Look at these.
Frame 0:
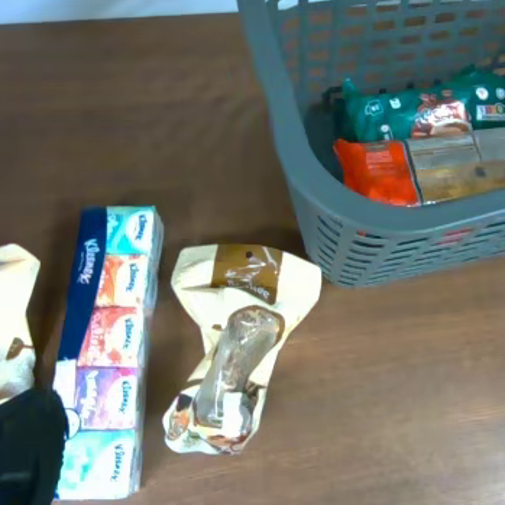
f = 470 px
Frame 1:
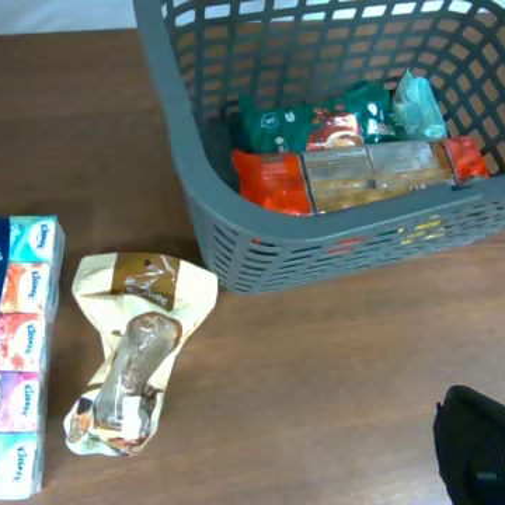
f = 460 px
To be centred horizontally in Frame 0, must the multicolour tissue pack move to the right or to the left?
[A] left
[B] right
B

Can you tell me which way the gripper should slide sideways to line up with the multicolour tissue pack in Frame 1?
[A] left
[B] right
A

